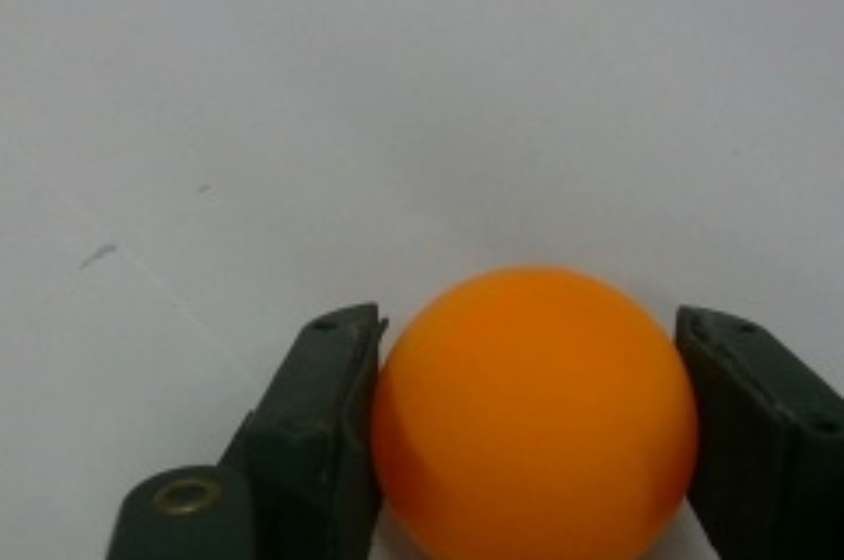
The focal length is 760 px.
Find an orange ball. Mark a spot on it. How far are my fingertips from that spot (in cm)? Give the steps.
Where the fingertips would meet: pixel (524, 365), depth: about 11.2 cm
Orange ball: pixel (534, 414), depth: about 7.0 cm
Forward = object depth - fingertip depth = 7.0 - 11.2 = -4.2 cm
Right of the fingertips: about -0.2 cm
Down from the fingertips: about 0.2 cm
Distance = sqrt(forward^2 + right^2 + down^2) = sqrt((-4.2)^2 + (-0.2)^2 + 0.2^2) = 4.2 cm
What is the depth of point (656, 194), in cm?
13.3
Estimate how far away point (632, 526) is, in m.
0.073
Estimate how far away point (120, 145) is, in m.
0.128
